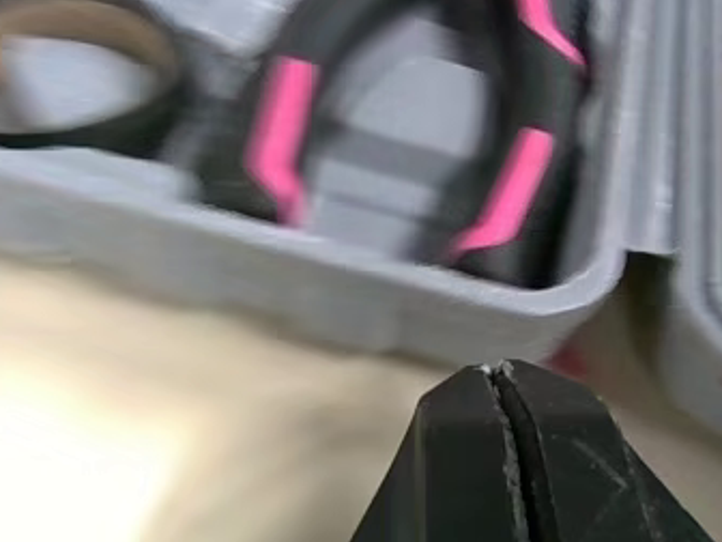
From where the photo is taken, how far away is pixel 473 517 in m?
0.07

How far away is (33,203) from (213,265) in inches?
0.99

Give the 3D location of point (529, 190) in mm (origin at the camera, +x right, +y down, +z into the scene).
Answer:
(24, -12, 122)

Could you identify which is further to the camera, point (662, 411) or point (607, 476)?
point (662, 411)

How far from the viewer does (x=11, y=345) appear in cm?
12.5

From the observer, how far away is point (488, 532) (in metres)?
0.06

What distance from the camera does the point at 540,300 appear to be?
106 mm

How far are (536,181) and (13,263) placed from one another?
81mm

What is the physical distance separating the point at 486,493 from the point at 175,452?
6.0 centimetres

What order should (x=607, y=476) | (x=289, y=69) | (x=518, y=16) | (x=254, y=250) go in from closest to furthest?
(x=607, y=476) → (x=254, y=250) → (x=289, y=69) → (x=518, y=16)

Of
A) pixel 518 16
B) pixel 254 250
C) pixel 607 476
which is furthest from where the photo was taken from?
pixel 518 16

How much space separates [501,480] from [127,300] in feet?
0.26

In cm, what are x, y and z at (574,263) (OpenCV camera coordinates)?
(3.0, -0.1, 11.7)

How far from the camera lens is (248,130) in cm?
12.7

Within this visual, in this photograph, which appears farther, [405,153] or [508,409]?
[405,153]

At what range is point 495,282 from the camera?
0.373 feet

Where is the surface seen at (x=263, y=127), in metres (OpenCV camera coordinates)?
(-0.014, -0.021, 0.126)

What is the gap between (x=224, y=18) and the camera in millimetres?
146

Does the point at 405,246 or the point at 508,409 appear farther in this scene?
the point at 405,246

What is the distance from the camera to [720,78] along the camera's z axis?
14.4 centimetres

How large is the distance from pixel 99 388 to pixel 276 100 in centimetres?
4.9

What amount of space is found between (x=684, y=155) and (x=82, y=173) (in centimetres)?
8.8

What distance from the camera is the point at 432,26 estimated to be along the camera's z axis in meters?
0.17
